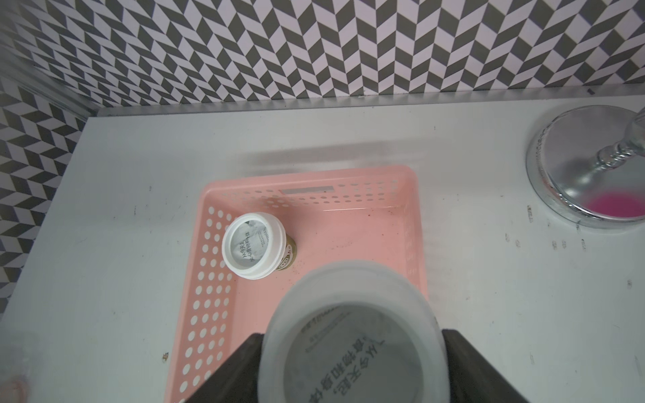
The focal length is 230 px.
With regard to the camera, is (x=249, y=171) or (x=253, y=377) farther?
(x=249, y=171)

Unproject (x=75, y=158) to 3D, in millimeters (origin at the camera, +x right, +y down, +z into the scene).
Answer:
(-511, -95, 439)

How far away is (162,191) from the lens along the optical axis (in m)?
0.387

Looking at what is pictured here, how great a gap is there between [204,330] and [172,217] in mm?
193

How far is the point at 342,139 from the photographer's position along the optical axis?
36.7cm

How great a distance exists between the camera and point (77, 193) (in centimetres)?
41.4

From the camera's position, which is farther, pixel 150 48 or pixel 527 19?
pixel 150 48

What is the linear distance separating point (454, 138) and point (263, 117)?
0.319 meters

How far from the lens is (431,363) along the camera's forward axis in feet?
0.240

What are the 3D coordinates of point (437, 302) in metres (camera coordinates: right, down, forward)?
(0.122, 0.104, 0.277)

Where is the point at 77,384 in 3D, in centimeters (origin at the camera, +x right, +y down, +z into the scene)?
(-36.6, 22.7, 31.6)

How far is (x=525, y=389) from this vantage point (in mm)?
243

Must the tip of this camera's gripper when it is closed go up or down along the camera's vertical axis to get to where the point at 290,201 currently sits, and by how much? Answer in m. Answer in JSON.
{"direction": "up", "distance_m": 0.062}

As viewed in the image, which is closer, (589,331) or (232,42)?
(589,331)

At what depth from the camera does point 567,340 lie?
250 millimetres

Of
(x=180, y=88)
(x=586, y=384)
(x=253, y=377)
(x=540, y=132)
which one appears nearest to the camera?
(x=253, y=377)

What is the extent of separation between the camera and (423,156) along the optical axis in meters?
0.337

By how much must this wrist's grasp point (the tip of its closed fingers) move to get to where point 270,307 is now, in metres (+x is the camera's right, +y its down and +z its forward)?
(-0.095, 0.071, 0.207)

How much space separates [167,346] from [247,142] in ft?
1.007

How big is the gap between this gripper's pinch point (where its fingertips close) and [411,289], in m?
0.036

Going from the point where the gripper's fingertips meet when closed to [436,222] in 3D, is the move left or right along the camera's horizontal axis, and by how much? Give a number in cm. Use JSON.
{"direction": "right", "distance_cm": 12.9}

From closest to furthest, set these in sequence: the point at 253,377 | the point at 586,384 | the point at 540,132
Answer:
1. the point at 253,377
2. the point at 586,384
3. the point at 540,132

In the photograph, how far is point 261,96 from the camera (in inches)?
15.67

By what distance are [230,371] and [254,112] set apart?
422mm

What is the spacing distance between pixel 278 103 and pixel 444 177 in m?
0.304

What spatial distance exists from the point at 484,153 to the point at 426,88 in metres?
0.125

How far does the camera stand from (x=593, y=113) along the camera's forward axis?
0.976 feet
